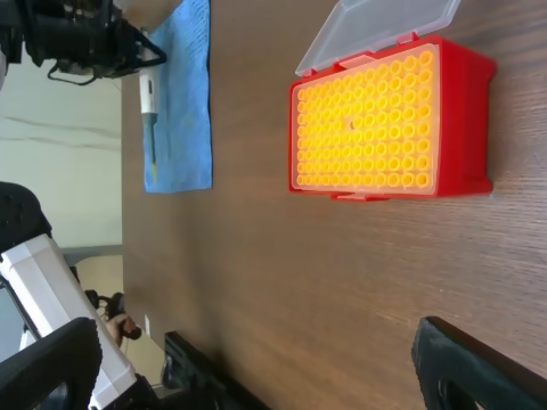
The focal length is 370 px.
Point <442, 43> is at a depth of 19.1cm.
The vector from point <474, 255> to the pipette near <149, 108> has a length of 60.6cm.
Of the pair point <33, 99> and the pipette near <149, 108>, the one farther out is point <33, 99>.
From where the picture was taken, point <393, 181> is about 21.8cm away.
Measured in 3D, the distance from point <393, 181> to point <500, 158> is 6.6cm.
The distance from the camera to point <500, 158> is 22.4cm.
